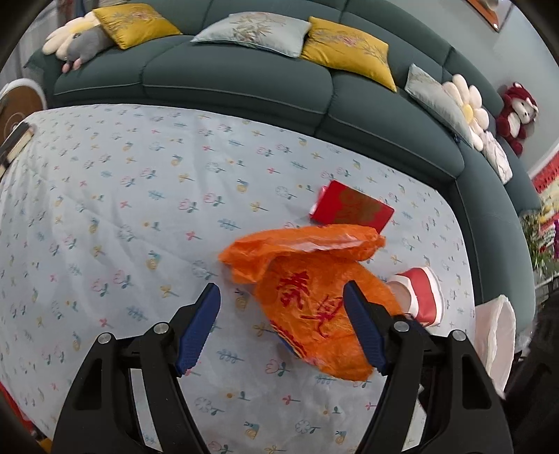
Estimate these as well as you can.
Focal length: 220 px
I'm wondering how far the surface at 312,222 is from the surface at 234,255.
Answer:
11.1cm
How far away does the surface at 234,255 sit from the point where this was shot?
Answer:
18.4cm
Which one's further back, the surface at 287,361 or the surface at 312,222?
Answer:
the surface at 312,222
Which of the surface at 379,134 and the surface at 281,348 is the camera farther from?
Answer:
the surface at 379,134
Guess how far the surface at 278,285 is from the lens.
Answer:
16.8cm
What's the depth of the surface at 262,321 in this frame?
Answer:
19.0cm
